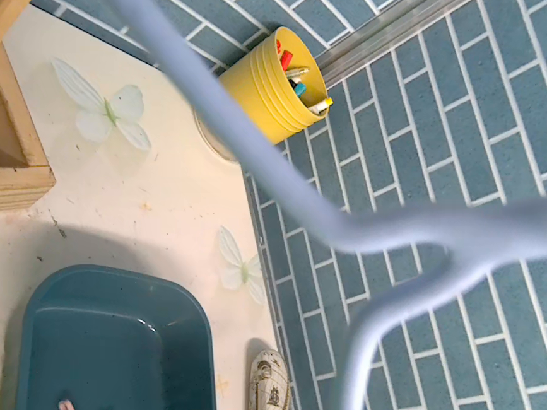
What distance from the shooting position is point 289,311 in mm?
661

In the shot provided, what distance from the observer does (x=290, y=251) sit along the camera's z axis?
67.5 cm

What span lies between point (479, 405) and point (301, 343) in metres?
0.269

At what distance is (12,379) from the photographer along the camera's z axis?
0.338 meters

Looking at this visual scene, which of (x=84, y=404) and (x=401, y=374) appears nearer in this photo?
(x=84, y=404)

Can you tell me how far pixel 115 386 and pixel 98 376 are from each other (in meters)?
0.019

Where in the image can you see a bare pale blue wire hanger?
(391, 234)

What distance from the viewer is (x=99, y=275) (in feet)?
1.169

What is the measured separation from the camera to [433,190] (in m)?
0.550

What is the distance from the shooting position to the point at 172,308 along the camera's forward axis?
0.421m

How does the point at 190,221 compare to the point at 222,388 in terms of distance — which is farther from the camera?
the point at 190,221

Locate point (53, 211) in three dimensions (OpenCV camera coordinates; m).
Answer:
(-0.197, 0.009, 0.420)

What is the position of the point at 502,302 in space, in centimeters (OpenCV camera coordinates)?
(28.0, 11.2, 47.6)

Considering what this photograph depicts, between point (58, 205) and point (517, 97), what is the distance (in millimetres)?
517

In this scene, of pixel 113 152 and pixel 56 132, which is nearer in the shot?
pixel 56 132

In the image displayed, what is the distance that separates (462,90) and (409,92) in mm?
74

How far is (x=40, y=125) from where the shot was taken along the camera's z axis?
1.459 feet

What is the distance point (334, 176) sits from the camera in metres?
0.646
